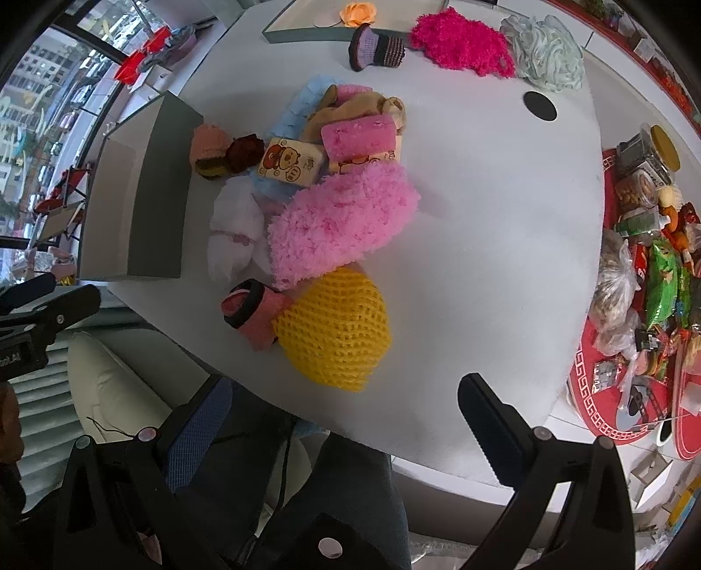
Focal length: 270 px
What distance is there between the surface at 134,404 and the surface at 146,376? Measure in inches.
=> approx 6.1 inches
Is the camera closer to the surface at 507,449 than to the surface at 146,376?
=> Yes.
The surface at 138,242 and the surface at 134,404: which is further from the camera?
=> The surface at 134,404 is further away.
Is the surface at 388,327 more than 4.5 inches from where the picture was taken?
=> Yes.
How far into the scene is the surface at 490,296, counting from the camera? Measure in inches.
=> It's roughly 10.0 inches from the lens.
